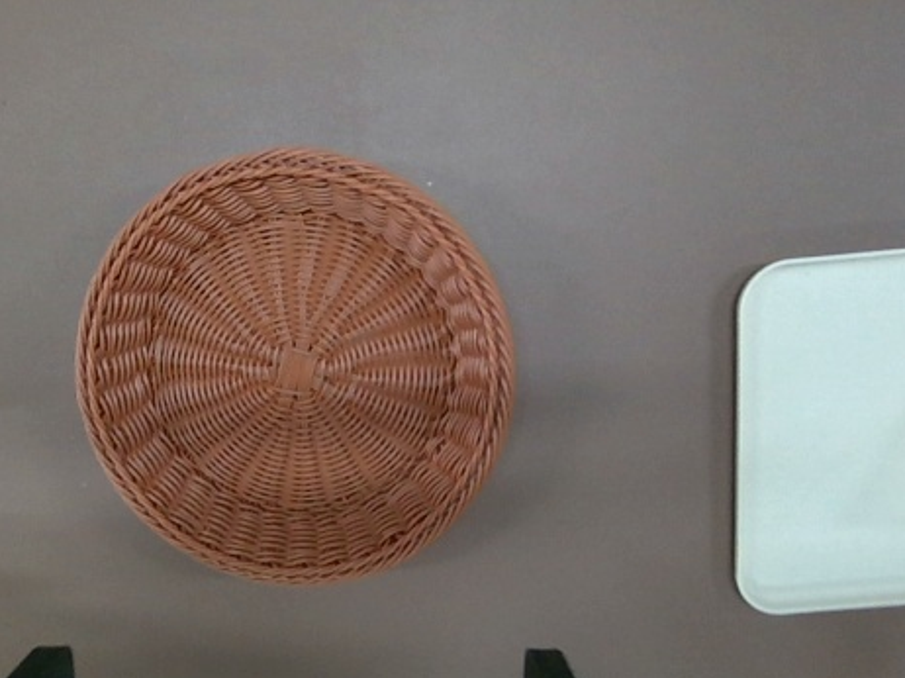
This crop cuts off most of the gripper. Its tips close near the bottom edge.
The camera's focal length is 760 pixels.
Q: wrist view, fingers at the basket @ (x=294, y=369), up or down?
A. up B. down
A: A
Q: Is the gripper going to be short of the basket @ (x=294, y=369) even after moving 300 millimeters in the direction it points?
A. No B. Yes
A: B
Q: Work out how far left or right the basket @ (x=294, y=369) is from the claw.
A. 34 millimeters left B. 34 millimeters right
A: A
